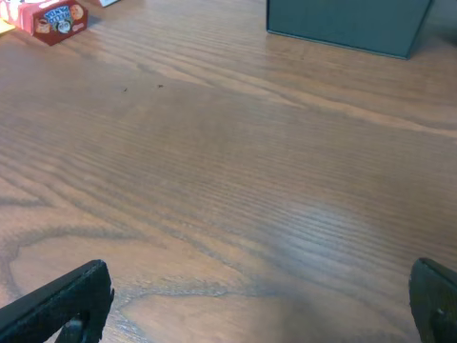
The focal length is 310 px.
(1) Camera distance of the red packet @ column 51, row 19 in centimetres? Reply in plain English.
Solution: Roughly 38 centimetres from the viewpoint.
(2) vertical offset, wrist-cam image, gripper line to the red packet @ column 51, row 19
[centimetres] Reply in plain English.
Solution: 8 centimetres up in the tool frame.
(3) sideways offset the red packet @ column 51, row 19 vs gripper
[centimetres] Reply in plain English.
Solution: Roughly 26 centimetres left for the red packet @ column 51, row 19.
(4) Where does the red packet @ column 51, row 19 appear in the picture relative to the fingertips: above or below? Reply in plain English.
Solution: In the picture, the red packet @ column 51, row 19 is above the fingertips.
